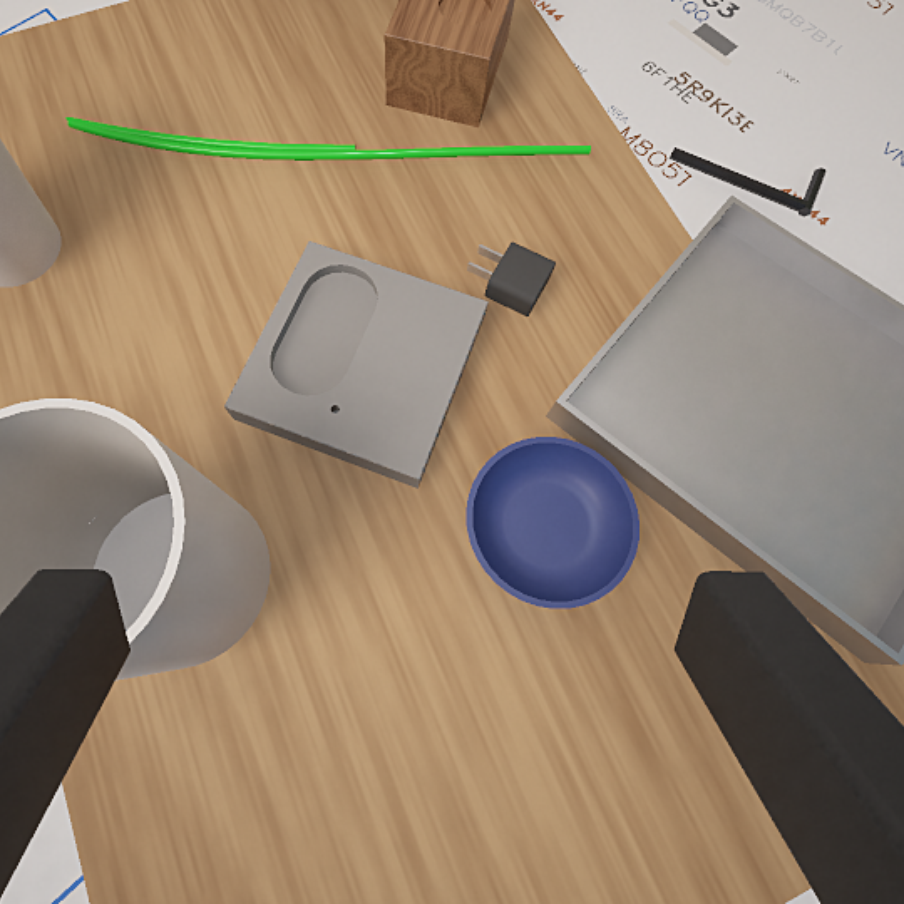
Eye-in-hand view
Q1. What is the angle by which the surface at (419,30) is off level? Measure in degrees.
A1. 0°.

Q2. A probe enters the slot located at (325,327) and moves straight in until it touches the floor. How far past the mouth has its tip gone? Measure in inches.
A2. 0.3 in.

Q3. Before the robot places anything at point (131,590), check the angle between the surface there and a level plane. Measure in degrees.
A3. 0°.

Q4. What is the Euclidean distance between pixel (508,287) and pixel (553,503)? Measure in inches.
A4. 4.5 in.

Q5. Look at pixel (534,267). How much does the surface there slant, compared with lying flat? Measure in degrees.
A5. 1°.

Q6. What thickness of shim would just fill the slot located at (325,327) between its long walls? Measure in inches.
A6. 1.6 in.

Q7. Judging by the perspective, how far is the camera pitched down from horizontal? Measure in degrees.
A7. 72°.

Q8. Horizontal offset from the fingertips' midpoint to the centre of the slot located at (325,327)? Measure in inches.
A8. 5.8 in.

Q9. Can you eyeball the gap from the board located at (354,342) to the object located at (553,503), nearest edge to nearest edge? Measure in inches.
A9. 0.9 in.

